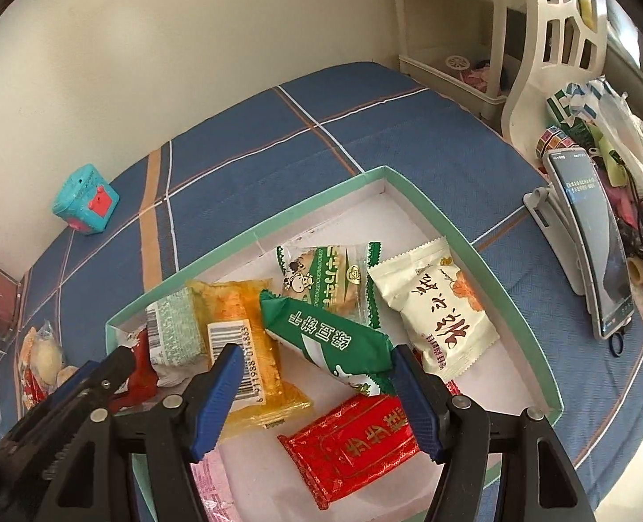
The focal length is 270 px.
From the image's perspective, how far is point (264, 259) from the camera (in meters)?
0.216

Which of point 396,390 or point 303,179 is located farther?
point 303,179

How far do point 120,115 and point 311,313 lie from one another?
43.0 cm

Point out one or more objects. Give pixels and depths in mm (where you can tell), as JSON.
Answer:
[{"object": "white packet", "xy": [446, 313], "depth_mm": 150}, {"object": "mint-rimmed white box", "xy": [238, 247], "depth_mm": 204}, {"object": "green packet", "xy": [331, 340], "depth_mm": 121}, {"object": "stand", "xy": [560, 242]}, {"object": "yellow packet", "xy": [256, 362], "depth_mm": 133}, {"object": "red foil packet", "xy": [353, 446], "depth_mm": 131}]

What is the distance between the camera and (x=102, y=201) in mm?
291

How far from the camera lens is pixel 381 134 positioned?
0.272 meters

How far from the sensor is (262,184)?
0.260 metres

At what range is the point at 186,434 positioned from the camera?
58mm

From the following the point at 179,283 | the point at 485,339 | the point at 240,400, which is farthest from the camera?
the point at 179,283

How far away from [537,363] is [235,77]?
49.8cm

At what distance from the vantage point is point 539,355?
0.120m

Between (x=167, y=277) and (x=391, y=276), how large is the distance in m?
0.202

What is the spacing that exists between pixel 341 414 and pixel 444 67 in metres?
0.598

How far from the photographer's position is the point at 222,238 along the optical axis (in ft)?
0.780

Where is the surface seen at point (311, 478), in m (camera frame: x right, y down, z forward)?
(-0.005, 0.131, 0.125)

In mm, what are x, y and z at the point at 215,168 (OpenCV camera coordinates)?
(-124, -111, 291)

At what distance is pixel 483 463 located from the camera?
1.68 inches

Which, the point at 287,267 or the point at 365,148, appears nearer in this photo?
the point at 287,267
